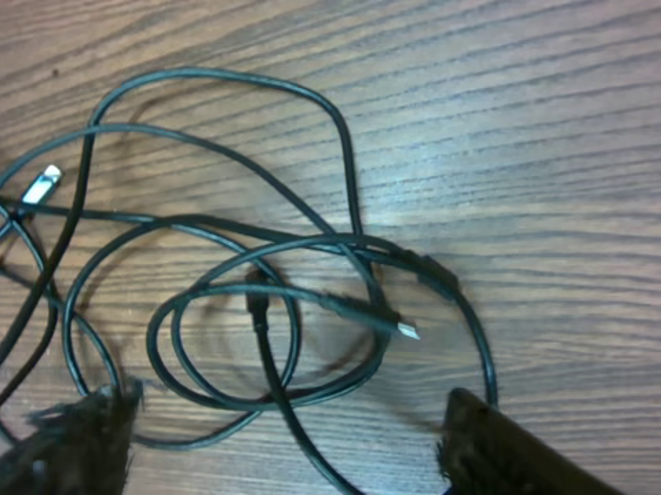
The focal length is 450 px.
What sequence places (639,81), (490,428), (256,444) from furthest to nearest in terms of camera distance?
(256,444) → (639,81) → (490,428)

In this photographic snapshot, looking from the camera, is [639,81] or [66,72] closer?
[639,81]

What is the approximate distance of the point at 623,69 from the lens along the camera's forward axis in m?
0.202

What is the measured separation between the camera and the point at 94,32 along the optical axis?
0.239 meters

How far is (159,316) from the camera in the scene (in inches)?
8.81

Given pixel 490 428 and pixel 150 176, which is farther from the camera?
pixel 150 176

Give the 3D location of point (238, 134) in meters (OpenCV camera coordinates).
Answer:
(-0.048, -0.059, 0.227)

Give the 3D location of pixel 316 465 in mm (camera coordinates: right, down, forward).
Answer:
(-7, 106, 217)

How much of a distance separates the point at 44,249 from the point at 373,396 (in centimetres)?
20.1

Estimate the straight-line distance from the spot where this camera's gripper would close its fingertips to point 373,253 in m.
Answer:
0.124

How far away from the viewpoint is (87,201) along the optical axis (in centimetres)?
24.0

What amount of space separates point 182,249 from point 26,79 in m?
0.141

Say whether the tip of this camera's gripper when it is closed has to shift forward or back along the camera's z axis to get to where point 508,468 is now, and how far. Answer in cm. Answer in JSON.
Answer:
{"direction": "back", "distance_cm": 2.5}

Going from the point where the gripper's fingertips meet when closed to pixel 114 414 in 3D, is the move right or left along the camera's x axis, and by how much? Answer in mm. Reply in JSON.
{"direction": "left", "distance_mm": 32}

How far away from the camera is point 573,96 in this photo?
0.673ft

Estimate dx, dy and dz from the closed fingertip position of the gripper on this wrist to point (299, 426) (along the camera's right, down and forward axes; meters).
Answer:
(-0.007, 0.053, 0.122)

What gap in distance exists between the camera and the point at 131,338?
23.6cm

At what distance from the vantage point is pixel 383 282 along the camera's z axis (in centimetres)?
21.7

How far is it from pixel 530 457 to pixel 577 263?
16.2 centimetres

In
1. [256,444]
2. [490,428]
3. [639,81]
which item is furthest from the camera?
[256,444]

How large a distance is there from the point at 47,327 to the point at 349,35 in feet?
0.750

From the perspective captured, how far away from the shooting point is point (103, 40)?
0.780ft

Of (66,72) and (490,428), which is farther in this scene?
(66,72)

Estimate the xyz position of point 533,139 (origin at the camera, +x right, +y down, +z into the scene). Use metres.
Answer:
(0.091, -0.049, 0.207)

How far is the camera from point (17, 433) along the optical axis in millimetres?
247

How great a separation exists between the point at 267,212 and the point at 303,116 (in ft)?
0.168

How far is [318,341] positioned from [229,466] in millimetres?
83
